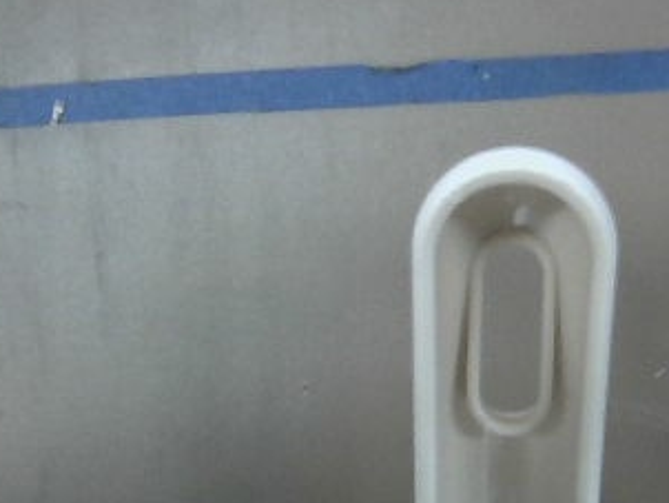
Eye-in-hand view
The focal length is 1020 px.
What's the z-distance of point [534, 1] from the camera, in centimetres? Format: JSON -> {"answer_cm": 24.2}
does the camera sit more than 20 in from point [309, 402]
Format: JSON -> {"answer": false}
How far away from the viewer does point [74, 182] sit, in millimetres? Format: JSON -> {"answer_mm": 262}
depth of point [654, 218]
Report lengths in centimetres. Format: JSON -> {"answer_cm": 23.7}
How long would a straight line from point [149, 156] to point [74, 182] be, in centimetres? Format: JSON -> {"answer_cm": 2.1}
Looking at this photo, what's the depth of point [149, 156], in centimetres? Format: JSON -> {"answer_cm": 25.9}
